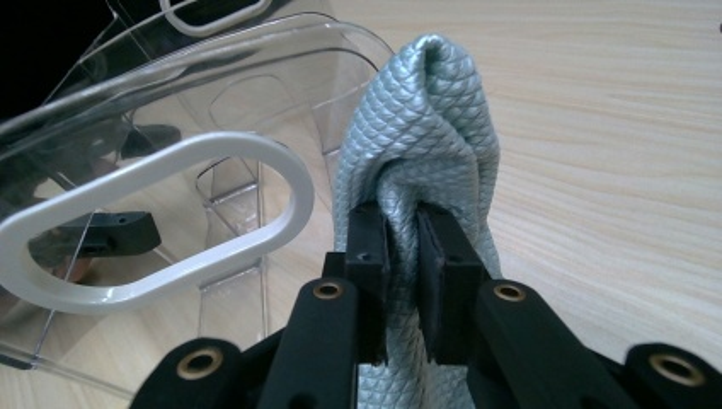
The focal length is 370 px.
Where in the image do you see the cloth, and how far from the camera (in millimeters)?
(426, 111), 82 millimeters

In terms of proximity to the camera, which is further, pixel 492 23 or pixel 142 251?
pixel 492 23

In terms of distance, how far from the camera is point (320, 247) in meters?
0.231

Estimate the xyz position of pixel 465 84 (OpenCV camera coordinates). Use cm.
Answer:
(2.4, -2.7, 8.4)

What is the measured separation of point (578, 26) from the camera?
307 mm

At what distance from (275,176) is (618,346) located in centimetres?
24.0

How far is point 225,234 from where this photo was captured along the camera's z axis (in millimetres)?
267

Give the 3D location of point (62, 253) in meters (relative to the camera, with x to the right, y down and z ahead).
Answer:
(-0.144, 0.024, 0.178)

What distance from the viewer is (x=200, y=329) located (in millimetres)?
217

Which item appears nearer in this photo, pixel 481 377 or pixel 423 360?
pixel 481 377

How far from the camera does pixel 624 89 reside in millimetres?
242

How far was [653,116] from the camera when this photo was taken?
0.220 metres

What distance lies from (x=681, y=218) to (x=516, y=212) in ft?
0.238

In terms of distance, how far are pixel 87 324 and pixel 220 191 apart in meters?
0.128

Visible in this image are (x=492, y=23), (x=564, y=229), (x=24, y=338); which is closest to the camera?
(x=564, y=229)

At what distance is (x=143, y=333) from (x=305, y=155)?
0.166 m

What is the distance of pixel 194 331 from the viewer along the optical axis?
21.7 cm

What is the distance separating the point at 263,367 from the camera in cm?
6.2
